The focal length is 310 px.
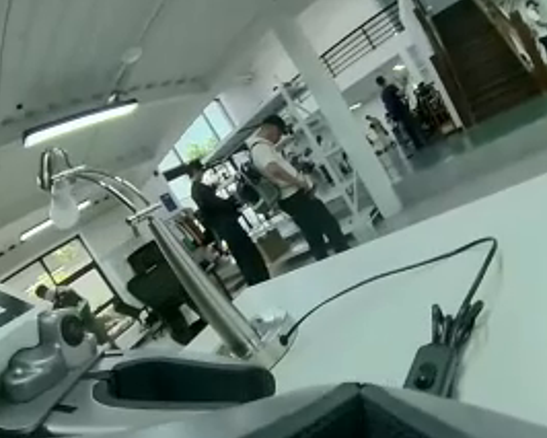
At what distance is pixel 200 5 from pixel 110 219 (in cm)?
411.8

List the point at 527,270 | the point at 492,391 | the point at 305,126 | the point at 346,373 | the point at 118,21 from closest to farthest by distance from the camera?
the point at 492,391, the point at 527,270, the point at 346,373, the point at 118,21, the point at 305,126

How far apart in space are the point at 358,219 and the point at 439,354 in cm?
302.3

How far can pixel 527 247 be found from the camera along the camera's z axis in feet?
0.782

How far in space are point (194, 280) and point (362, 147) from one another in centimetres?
336.1

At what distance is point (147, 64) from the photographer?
10.786 feet

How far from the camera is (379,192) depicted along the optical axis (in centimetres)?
348.6

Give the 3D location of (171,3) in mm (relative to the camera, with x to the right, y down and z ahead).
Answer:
(-989, -1897, 2537)

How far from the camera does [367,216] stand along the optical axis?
310.9cm

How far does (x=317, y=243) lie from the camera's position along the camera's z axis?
8.595 ft

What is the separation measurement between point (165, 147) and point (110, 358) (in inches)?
208.22

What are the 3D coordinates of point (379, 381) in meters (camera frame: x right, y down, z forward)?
(0.085, 0.139, 0.233)

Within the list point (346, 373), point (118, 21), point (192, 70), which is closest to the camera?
point (346, 373)

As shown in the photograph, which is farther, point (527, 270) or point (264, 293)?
point (264, 293)

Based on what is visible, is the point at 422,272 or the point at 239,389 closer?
the point at 239,389

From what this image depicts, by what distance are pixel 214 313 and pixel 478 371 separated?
0.325m

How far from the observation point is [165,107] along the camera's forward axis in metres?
4.390

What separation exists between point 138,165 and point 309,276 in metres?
5.062

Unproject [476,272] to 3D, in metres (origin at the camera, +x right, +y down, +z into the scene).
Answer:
(0.205, 0.055, 0.269)

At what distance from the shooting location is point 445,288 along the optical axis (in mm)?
282

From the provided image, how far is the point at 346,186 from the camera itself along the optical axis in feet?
10.911

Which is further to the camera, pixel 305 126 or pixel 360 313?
pixel 305 126

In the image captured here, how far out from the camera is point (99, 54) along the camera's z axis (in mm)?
2660
